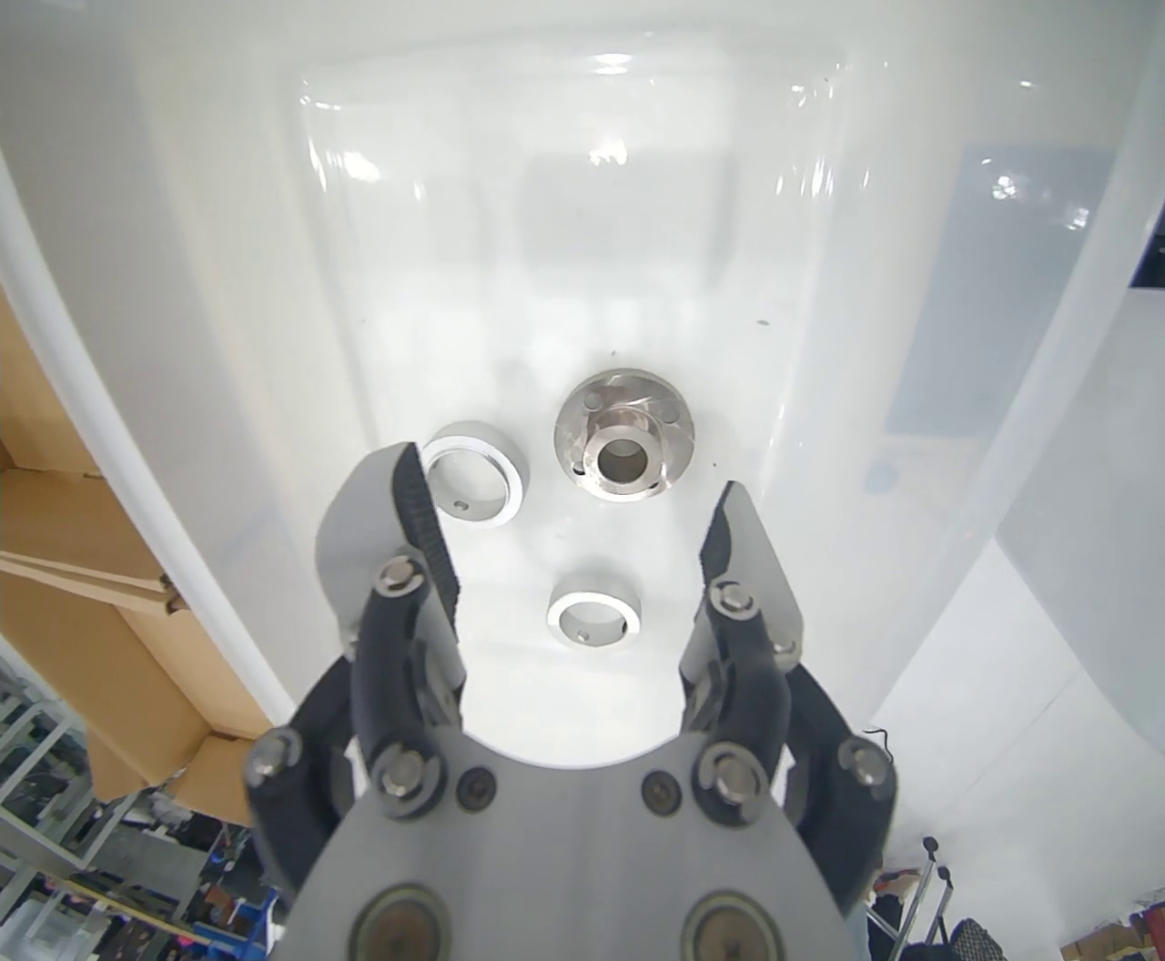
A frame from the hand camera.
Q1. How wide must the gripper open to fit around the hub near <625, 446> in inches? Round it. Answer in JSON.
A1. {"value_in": 2}

